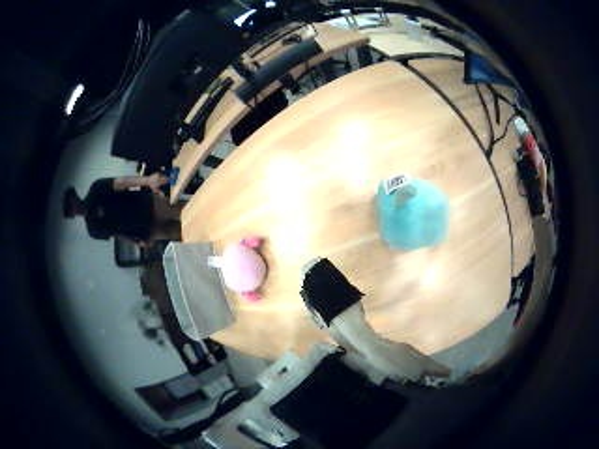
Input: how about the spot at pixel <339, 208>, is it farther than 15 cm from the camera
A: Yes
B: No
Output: A
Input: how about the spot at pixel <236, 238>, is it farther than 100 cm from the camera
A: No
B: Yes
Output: A
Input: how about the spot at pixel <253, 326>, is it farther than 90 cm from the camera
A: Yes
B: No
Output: B
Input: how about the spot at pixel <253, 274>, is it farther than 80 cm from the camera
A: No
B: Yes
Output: A
